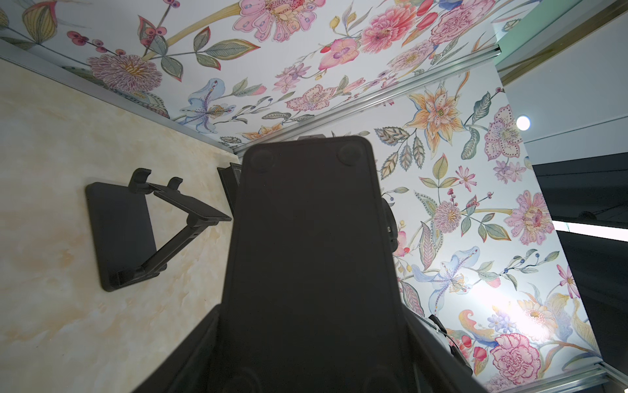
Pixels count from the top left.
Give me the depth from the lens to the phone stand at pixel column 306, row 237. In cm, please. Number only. 8.3
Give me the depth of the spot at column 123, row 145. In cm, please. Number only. 31.1
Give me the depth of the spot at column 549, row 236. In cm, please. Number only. 73.8
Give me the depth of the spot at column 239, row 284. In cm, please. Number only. 7.9
